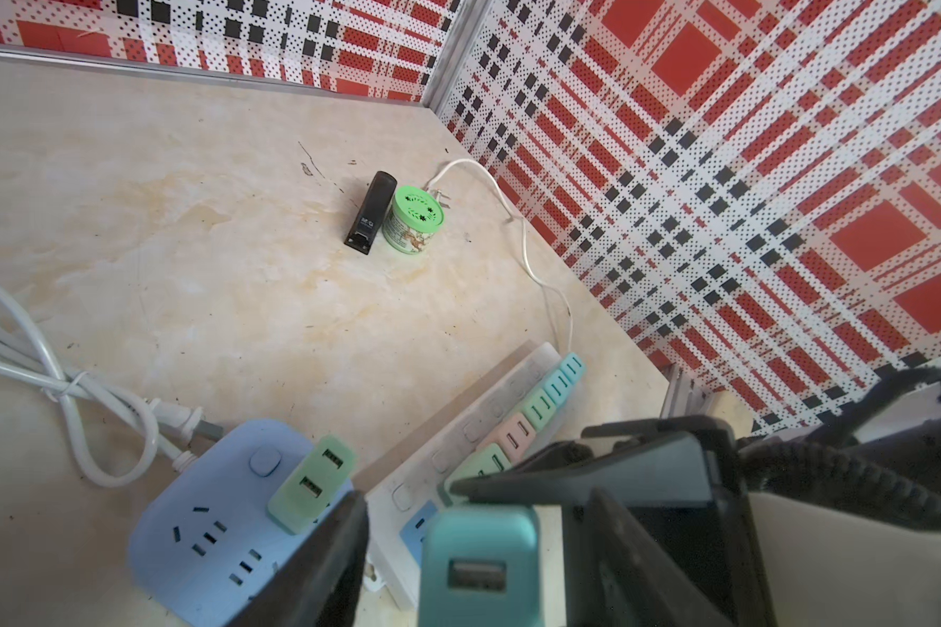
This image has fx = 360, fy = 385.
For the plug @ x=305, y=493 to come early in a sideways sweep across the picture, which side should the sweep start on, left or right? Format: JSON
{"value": "left"}
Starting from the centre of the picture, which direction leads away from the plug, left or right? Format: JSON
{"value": "right"}
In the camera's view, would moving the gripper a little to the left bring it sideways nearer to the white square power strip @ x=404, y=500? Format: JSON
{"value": "yes"}
